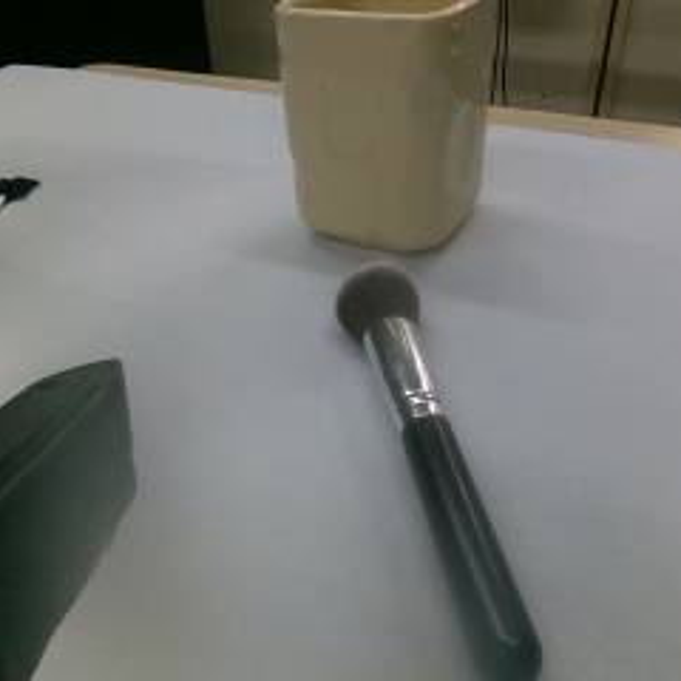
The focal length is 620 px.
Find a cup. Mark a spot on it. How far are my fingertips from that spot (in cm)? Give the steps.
Where the fingertips would meet: pixel (418, 386), depth ≈ 11.2 cm
Cup: pixel (387, 61), depth ≈ 24.3 cm
Ahead = object depth - fingertip depth = 24.3 - 11.2 = 13.1 cm
Right of the fingertips ≈ -0.2 cm
Down from the fingertips ≈ -11.9 cm
Distance = √(ahead² + right² + down²) = √(13.1² + (-0.2)² + (-11.9)²) = 17.7 cm
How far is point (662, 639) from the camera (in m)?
0.154
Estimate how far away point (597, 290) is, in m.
0.273
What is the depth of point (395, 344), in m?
0.224
